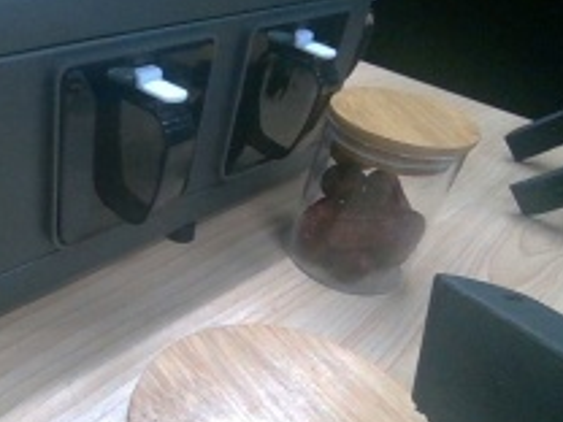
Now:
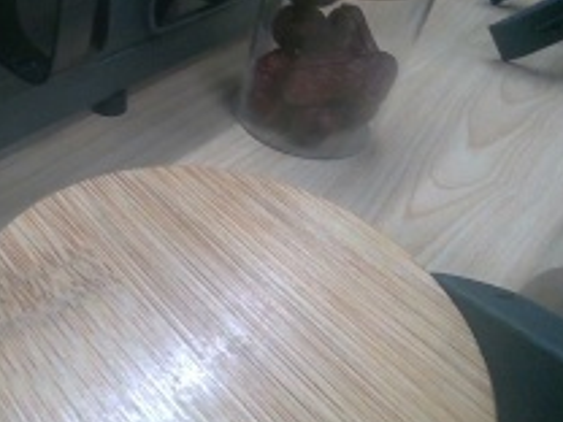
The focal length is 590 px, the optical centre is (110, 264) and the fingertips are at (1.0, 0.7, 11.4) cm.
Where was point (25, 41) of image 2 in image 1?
[127, 188]
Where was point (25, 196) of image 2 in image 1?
[111, 307]
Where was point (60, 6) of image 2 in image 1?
[162, 171]
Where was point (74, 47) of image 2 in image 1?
[168, 198]
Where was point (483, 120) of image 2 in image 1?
[502, 268]
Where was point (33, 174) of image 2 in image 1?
[118, 288]
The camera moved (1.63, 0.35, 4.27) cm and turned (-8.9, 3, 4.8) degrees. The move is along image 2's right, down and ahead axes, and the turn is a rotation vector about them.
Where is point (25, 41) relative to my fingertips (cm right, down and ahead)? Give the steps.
Same point in image 1: (127, 188)
Lens distortion: small
Corrected for the turn = (127, 188) rotated by (8.9, -3, -4.8) degrees = (86, 92)
Shift in x = 86 - 25 = 61 px
Pixels from centre = 86 - 110 = -24 px
Depth = (focal length * move right - pixels from centre * move ahead) / shift = (590 * 1.63 - (-24) * 4.27) / 61 = (961.7 - (-102.48)) / 61 = 1064.18 / 61 = 17.4 cm
Right of the camera = (x - centre x) * depth / focal length = (25 - 110) * 17.4 / 590 = -2.5 cm
Down from the camera = (y - centre y) * depth / focal length = (41 - 264) * 17.4 / 590 = -6.6 cm
Offset = (right, down, depth) - fingertips = (-2.5, -6.6, 17.4) - (1.0, 0.7, 11.4) = (-3.5, -7.3, 6.0) cm
If I closed now, would that point be between the fingertips? no
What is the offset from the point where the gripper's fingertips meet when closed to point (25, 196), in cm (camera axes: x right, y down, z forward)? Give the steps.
Same point in image 1: (111, 307)
Lens distortion: small
Corrected for the turn = (111, 307) rotated by (8.9, -3, -4.8) degrees = (80, 216)
Shift in x = 80 - 25 = 55 px
Pixels from centre = 80 - 110 = -30 px
Depth = (focal length * move right - pixels from centre * move ahead) / shift = (590 * 1.63 - (-30) * 4.27) / 55 = (961.7 - (-128.1)) / 55 = 1089.8 / 55 = 19.8 cm
Right of the camera = (x - centre x) * depth / focal length = (25 - 110) * 19.8 / 590 = -2.9 cm
Down from the camera = (y - centre y) * depth / focal length = (196 - 264) * 19.8 / 590 = -2.3 cm
Offset = (right, down, depth) - fingertips = (-2.9, -2.3, 19.8) - (1.0, 0.7, 11.4) = (-3.9, -3.0, 8.4) cm
If I closed now, would that point be between the fingertips? no
